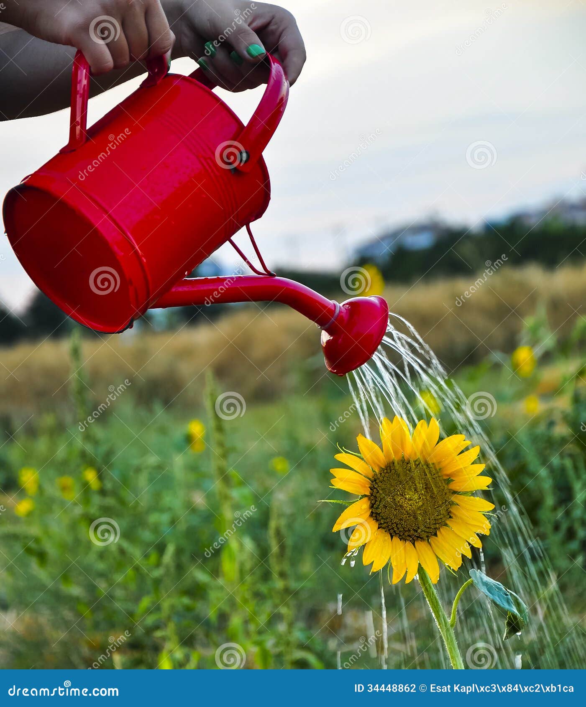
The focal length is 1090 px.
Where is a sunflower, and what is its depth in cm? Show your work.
Position in the image: (413, 499)
Endpoints: (382, 421), (438, 577)
Apparent size = √((438 − 382)² + (577 − 421)²) = 166 px
Actual size ≈ 12.9 cm
Depth = focal length × actual size ÷ apparent size = 1090 × 12.9 ÷ 166 = 84.7 cm
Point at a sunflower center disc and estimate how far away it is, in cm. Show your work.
Position in the image: (410, 500)
Endpoints: (374, 472), (442, 525)
Apparent size = √((442 − 374)² + (525 − 472)²) = 86 px
Actual size ≈ 6.7 cm
Depth = focal length × actual size ÷ apparent size = 1090 × 6.7 ÷ 86 = 84.9 cm
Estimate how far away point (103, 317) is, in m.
0.869
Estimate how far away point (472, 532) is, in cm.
85.0
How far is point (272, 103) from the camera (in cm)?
83.7
